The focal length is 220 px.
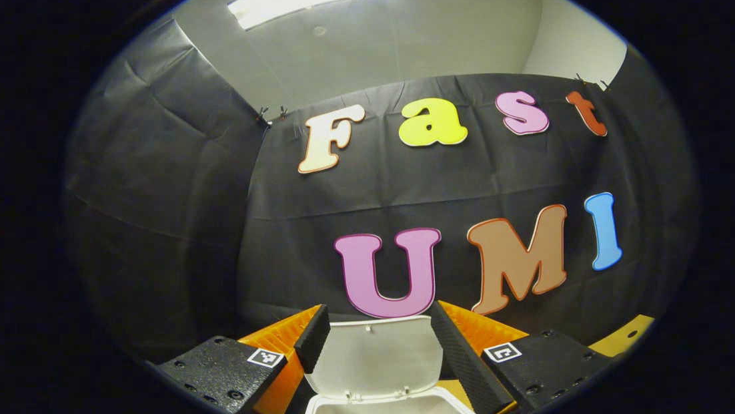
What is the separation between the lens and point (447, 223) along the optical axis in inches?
20.87

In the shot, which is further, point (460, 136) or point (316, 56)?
point (316, 56)

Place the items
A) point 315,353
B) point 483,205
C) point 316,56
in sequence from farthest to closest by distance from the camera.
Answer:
point 316,56, point 483,205, point 315,353

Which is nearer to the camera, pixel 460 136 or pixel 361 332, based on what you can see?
pixel 361 332

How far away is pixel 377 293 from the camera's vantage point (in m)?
0.544

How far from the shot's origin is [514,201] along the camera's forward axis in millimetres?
479

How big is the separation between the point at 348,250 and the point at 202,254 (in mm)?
471

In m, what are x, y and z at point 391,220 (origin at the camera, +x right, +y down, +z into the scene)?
(0.068, 0.044, 0.585)

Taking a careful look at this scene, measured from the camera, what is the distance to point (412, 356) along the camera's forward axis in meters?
0.196

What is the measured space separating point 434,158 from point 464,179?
0.119 metres

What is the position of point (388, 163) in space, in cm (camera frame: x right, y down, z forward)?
(6.5, -15.2, 64.0)

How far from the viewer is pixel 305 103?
2030 millimetres

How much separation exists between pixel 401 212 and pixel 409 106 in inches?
17.81

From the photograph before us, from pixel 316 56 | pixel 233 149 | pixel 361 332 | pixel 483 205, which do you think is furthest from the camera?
pixel 316 56

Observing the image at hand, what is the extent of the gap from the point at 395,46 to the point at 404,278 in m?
1.923

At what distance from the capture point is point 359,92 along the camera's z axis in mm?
802

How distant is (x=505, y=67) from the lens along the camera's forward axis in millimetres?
1276

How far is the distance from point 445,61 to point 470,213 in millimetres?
1820

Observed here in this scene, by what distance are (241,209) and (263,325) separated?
50.1cm

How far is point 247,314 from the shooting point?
597 mm

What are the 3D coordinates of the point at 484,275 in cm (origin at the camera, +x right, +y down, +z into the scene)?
(30.0, 20.4, 46.0)

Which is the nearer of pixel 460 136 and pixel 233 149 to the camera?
pixel 460 136

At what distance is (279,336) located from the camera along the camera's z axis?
0.293 feet
